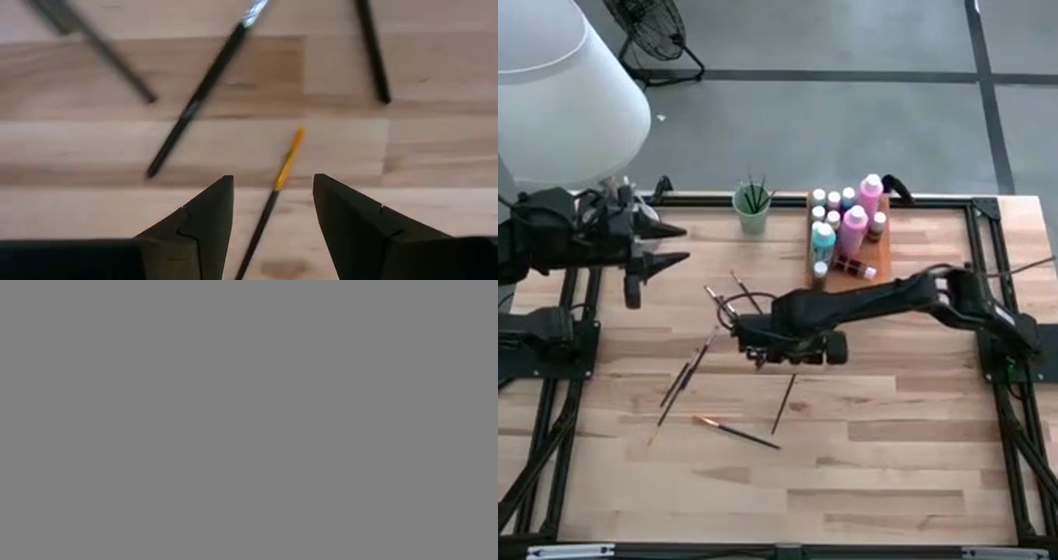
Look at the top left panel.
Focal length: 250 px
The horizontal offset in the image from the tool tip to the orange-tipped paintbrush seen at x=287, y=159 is 0.9 centimeters to the right.
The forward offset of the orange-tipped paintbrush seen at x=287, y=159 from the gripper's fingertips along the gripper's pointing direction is 3.9 centimeters.
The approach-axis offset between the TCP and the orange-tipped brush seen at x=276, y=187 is 3.8 centimeters.
